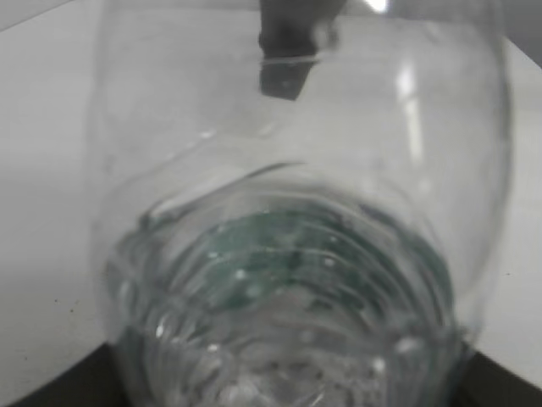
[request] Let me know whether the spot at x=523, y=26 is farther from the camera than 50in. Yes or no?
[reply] no
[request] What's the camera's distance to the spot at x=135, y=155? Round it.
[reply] 11in
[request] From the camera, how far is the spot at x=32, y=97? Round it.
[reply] 14in
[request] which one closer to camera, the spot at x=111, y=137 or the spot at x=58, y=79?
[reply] the spot at x=111, y=137
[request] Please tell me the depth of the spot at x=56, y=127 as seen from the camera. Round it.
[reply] 12in
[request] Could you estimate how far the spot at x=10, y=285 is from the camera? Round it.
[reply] 7in
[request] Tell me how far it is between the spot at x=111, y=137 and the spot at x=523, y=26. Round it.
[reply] 24in
